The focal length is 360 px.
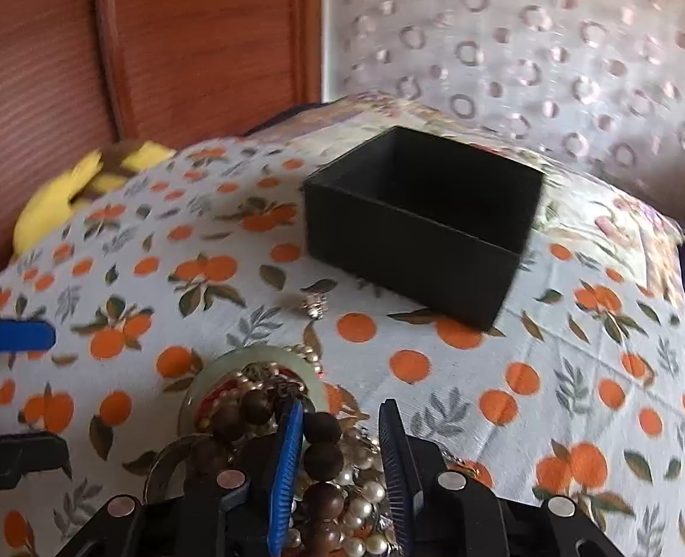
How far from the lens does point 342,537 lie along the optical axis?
10.4cm

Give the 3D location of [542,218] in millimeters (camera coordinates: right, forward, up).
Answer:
(497, 803, 161)

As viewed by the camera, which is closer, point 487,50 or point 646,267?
point 646,267

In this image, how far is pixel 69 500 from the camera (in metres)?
0.11

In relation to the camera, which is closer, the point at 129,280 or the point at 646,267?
the point at 129,280

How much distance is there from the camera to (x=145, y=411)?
0.507ft

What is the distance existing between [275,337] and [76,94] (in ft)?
2.78

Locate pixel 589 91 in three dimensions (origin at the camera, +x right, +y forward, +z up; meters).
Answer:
(1.242, 1.363, 1.004)

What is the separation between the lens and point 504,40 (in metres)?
1.46

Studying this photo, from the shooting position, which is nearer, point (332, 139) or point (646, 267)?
point (646, 267)

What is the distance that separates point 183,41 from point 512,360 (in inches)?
40.34

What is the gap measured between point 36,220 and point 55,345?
0.35 meters

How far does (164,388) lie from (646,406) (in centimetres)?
27.9

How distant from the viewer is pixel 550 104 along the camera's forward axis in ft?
5.05

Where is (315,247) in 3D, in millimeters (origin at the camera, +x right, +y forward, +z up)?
(-17, 232, 20)

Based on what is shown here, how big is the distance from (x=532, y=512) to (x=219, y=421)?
108 mm

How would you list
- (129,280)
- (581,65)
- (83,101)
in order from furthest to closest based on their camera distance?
1. (581,65)
2. (83,101)
3. (129,280)

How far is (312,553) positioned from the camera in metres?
0.10

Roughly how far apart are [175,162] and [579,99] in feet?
6.36

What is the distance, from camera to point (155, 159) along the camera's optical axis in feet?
1.78

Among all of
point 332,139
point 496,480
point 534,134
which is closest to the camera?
point 496,480

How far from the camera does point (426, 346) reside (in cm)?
18.8

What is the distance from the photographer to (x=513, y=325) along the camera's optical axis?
0.654ft
